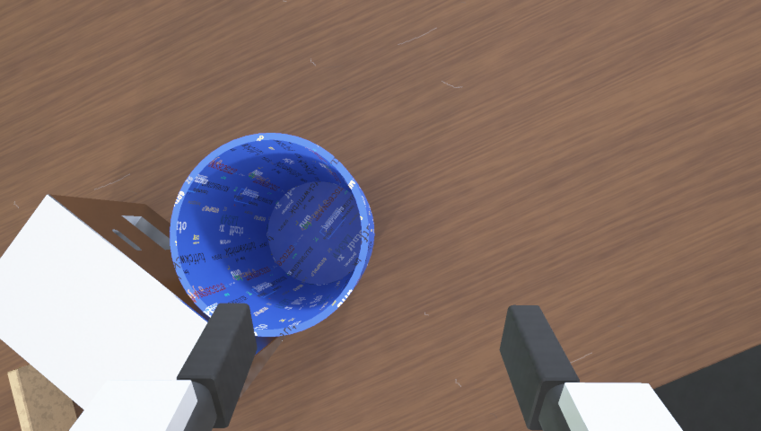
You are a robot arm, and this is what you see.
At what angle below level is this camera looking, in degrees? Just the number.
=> 86
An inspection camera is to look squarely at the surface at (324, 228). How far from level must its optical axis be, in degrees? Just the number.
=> 90
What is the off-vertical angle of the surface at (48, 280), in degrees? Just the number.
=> 90
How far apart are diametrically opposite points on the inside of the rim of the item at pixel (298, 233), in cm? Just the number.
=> 8.8
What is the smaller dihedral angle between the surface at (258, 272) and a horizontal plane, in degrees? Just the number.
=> 85
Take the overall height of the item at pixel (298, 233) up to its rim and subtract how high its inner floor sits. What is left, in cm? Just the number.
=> 10.3
